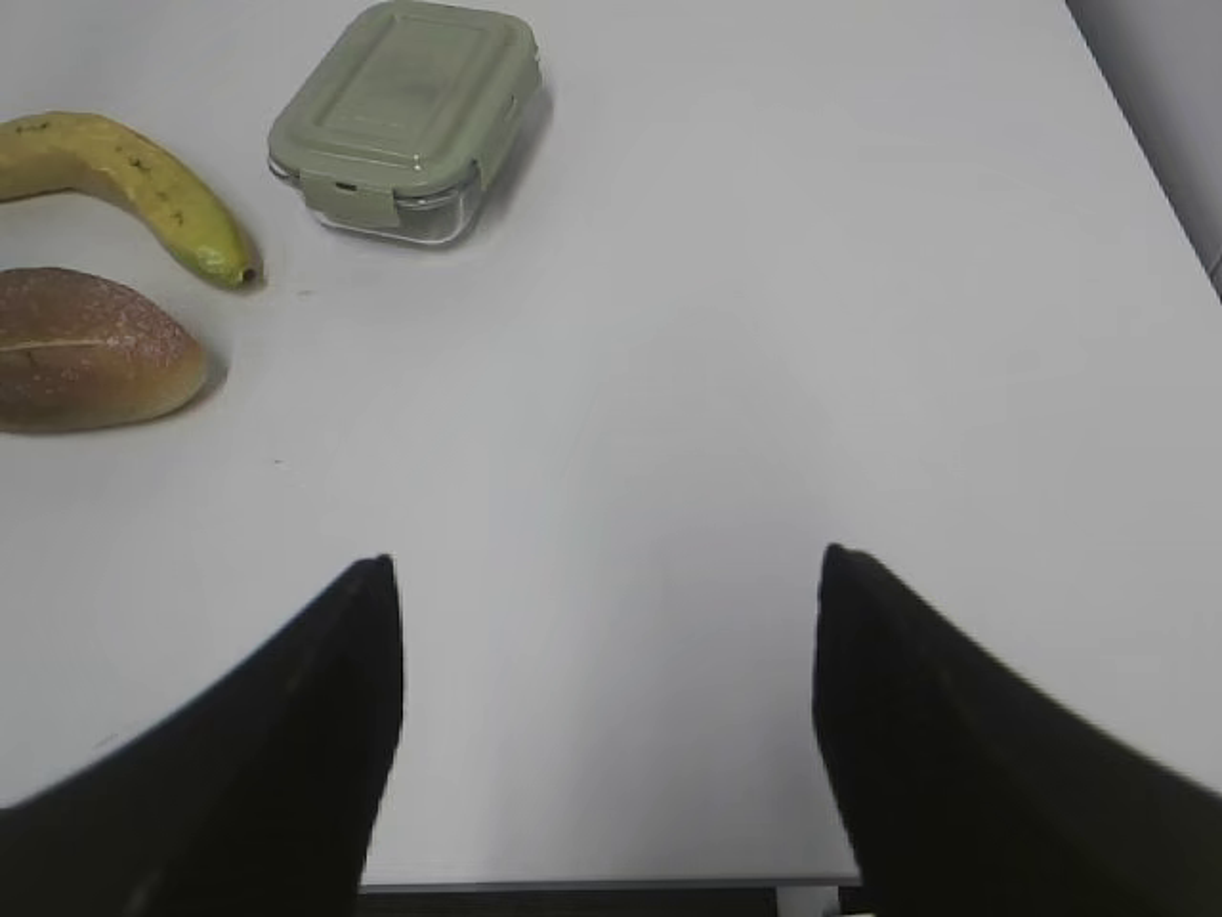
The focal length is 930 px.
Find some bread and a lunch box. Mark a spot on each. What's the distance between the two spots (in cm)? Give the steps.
Bread: pixel (88, 348), depth ~ 37.8 cm
Lunch box: pixel (405, 117), depth ~ 44.4 cm
Gap across the image ~ 16.0 cm
Depth gap = 44.4 - 37.8 = 6.6 cm
Total distance = sqrt(gap across the image**2 + depth gap**2) = sqrt(16.0**2 + 6.6**2) = 17.3 cm
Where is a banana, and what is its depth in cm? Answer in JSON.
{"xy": [134, 174], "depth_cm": 46.0}
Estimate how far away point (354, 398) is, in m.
0.42
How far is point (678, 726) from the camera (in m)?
0.34
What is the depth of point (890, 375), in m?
0.43
